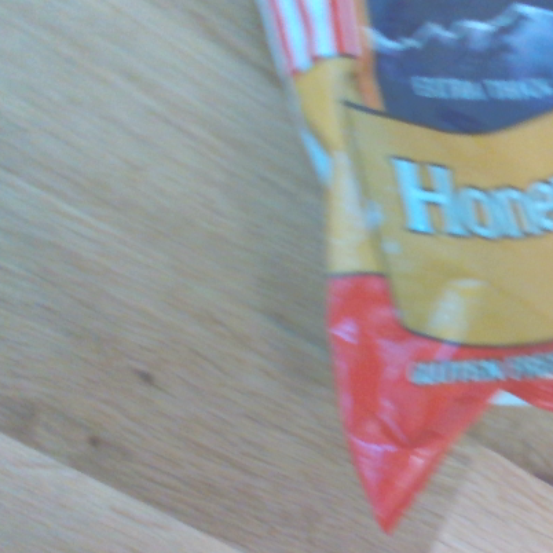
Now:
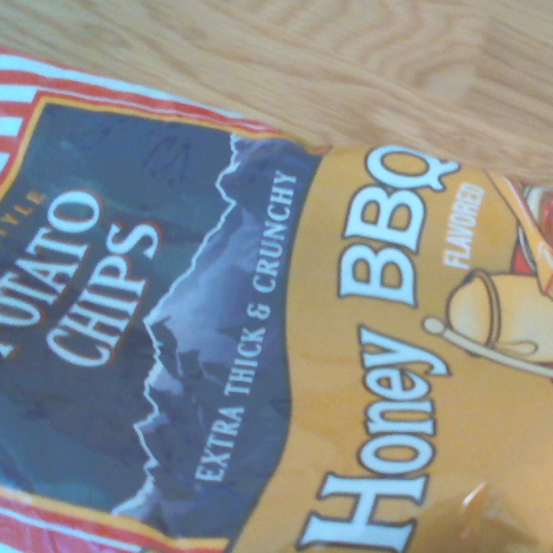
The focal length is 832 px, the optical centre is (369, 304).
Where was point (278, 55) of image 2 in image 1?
out of view
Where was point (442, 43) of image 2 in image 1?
out of view
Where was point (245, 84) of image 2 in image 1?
out of view
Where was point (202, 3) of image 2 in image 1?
out of view
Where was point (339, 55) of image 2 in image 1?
out of view
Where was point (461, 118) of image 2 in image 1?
out of view
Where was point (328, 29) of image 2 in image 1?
out of view
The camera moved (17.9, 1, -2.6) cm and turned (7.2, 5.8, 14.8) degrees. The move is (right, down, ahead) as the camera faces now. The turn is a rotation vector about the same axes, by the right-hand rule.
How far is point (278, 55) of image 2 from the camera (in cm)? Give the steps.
Match in image 1: out of view, so can't triangulate
Estimated depth ~ 32.7 cm
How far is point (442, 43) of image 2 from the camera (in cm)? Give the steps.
Match in image 1: out of view, so can't triangulate
Estimated depth ~ 35.9 cm
